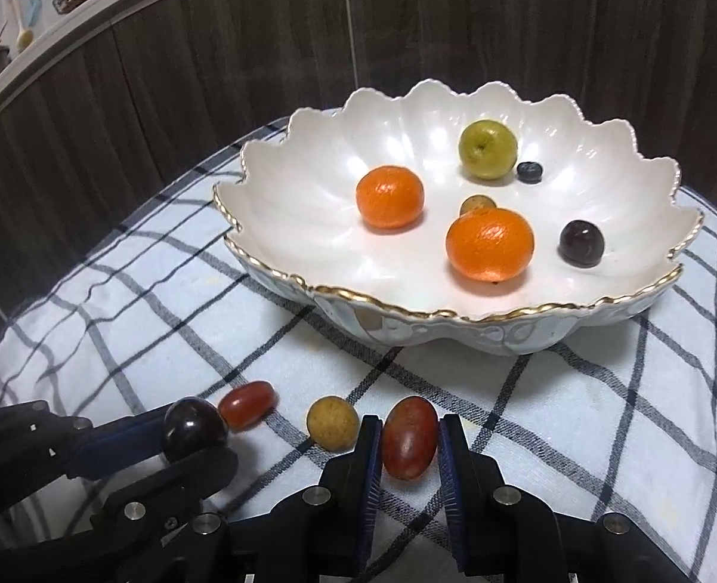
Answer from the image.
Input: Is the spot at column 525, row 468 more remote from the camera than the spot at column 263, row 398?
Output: no
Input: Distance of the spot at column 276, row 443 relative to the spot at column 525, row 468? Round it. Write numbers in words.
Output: eleven centimetres
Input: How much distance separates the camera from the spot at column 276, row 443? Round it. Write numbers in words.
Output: fifteen centimetres
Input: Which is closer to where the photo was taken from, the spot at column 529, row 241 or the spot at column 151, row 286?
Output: the spot at column 529, row 241
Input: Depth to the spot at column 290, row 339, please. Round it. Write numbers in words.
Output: twenty centimetres
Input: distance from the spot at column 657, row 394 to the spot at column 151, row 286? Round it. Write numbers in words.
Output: thirty-four centimetres
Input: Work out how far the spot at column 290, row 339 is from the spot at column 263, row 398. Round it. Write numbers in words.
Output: four centimetres
